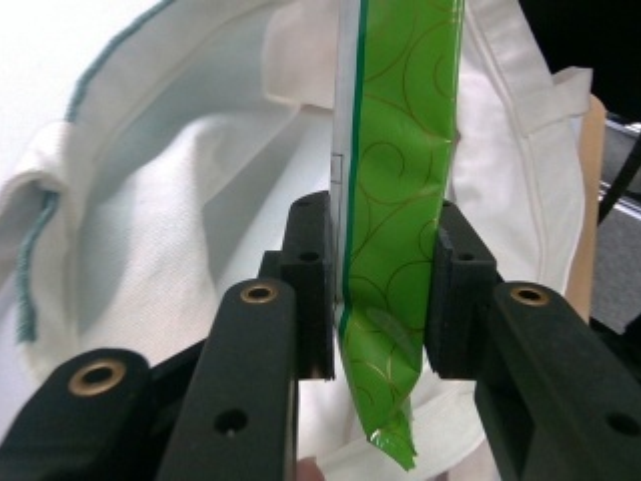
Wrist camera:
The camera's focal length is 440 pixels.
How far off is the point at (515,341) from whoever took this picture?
0.065 metres
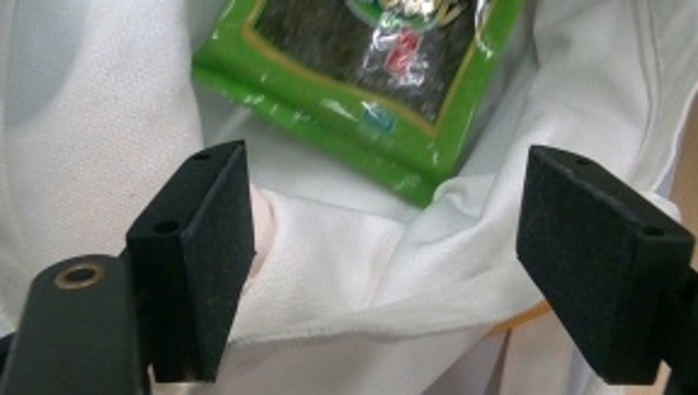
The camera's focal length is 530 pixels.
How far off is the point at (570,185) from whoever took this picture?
0.093 metres
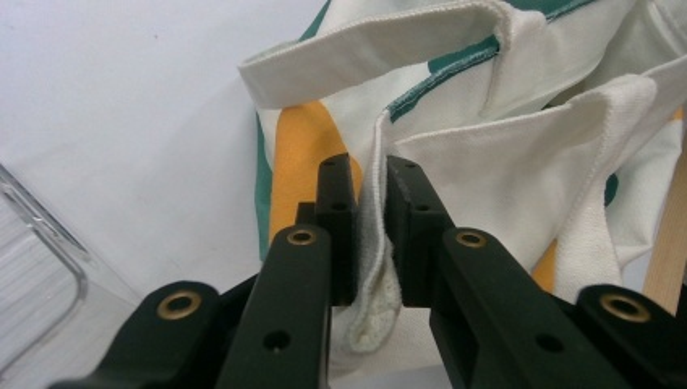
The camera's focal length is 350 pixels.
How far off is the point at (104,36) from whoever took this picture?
0.270 metres
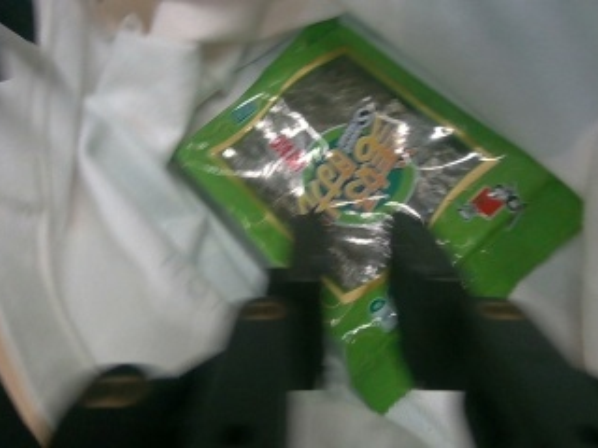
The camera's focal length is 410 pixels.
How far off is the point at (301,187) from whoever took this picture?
0.176 metres
